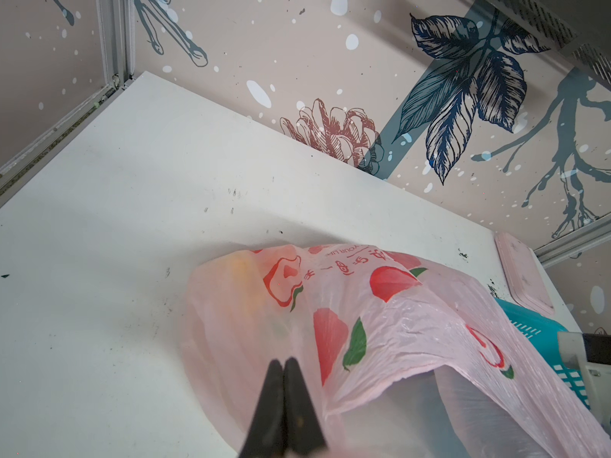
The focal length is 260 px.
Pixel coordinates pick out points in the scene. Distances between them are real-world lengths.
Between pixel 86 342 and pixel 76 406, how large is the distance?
0.049m

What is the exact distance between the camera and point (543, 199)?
72.6 cm

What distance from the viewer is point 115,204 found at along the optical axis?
315 mm

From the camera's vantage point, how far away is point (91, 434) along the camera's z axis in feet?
0.671

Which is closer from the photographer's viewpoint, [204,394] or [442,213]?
[204,394]

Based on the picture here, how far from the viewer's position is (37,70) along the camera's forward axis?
0.321m

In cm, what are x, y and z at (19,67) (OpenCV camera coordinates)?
(-37.0, -19.5, 29.4)

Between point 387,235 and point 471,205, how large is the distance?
0.353 meters

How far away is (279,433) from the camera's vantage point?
6.5 cm

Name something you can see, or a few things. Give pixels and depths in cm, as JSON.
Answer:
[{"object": "plastic bag", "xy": [392, 317], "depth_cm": 19.0}]

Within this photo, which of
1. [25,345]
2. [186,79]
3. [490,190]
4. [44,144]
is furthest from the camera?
[490,190]

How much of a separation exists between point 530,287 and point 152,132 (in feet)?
2.747

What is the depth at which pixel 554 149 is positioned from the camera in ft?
2.055

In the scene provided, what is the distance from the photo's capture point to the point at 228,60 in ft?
1.603

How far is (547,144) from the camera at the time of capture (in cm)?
62.1

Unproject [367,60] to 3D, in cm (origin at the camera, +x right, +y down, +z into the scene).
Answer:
(11.4, -29.9, 49.8)

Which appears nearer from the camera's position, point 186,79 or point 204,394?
point 204,394

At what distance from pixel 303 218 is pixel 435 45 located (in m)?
0.376
